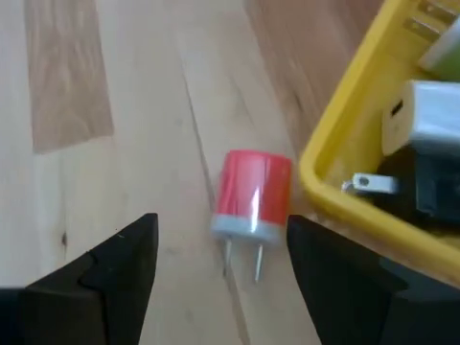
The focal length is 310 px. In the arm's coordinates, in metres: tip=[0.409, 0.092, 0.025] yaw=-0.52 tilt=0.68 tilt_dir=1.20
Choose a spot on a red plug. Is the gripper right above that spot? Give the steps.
Red plug: pixel (254, 195)
Where the gripper would land: (225, 233)
Gap right in the image ≈ 0.013 m
Gap up in the image ≈ 0.014 m
Image right, in the arm's axes = (cos(yaw), sin(yaw)) = (cos(-0.52), sin(-0.52)) = (0.868, -0.497)
Image up, in the arm's axes = (-sin(yaw), cos(yaw)) = (0.497, 0.868)
Move = gap right * image right + gap up * image up = 0.013 * (0.868, -0.497) + 0.014 * (0.497, 0.868) = (0.018, 0.006) m
New position = tip + move = (0.409, 0.092) + (0.018, 0.006) = (0.427, 0.098) m
Distance to move = sqrt(0.018^2 + 0.006^2) = 0.019 m
Lined up (within 0.02 m)? 0.019 < 0.02, so yes
